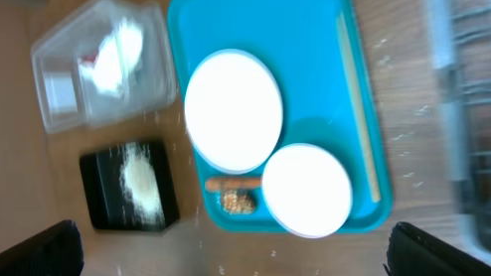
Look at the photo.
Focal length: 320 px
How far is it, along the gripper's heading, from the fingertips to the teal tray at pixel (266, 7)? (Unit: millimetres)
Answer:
423
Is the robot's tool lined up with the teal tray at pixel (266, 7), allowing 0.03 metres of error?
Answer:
no
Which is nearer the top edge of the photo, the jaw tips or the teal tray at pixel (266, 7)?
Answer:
the teal tray at pixel (266, 7)
